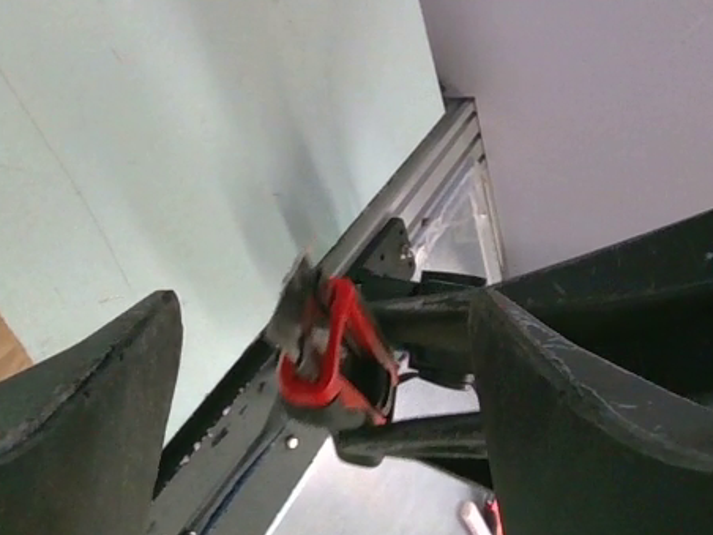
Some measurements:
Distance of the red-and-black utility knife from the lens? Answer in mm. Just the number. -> 156
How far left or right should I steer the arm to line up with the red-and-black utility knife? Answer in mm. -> 3 right
